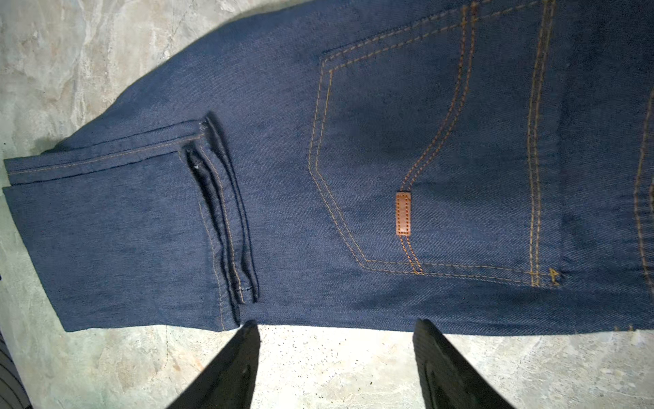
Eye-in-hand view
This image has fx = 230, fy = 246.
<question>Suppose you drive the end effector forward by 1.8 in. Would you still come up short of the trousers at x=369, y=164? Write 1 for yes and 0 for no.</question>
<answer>1</answer>
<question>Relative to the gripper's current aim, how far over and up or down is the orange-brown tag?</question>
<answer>Needs 2 in right and 1 in up to point at the orange-brown tag.</answer>
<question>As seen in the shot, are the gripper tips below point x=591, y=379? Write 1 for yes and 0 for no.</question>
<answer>0.</answer>
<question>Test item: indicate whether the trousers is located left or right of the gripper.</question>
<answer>I'm going with right.</answer>
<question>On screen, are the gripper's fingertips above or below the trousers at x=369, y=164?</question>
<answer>The gripper's fingertips appear below the trousers at x=369, y=164 in the image.</answer>
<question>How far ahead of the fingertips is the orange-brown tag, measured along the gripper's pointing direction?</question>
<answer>Approximately 3 in.</answer>
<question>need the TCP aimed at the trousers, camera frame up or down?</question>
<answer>In the picture, up.</answer>
